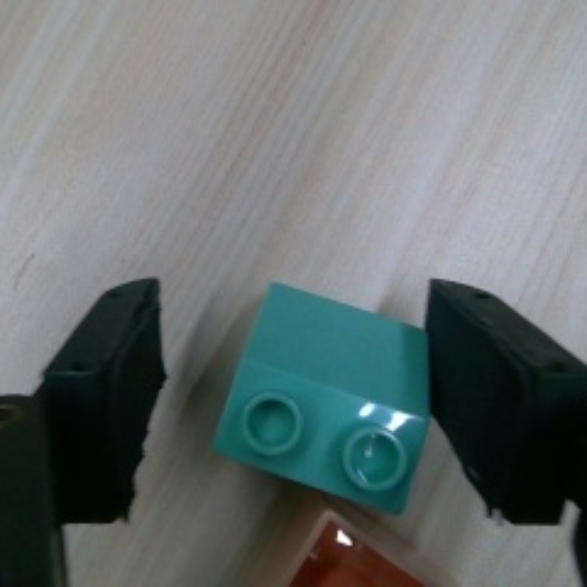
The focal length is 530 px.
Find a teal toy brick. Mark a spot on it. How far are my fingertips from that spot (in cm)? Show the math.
Where the fingertips would meet: pixel (294, 328), depth ≈ 11.4 cm
Teal toy brick: pixel (326, 409), depth ≈ 8.2 cm
Ahead = object depth - fingertip depth = 8.2 - 11.4 = -3.2 cm
Right of the fingertips ≈ 0.2 cm
Down from the fingertips ≈ 1.1 cm
Straight-line distance = √(ahead² + right² + down²) = √((-3.2)² + 0.2² + 1.1²) = 3.4 cm
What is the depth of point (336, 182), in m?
0.120
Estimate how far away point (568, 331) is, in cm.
11.3
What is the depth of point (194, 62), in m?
0.126
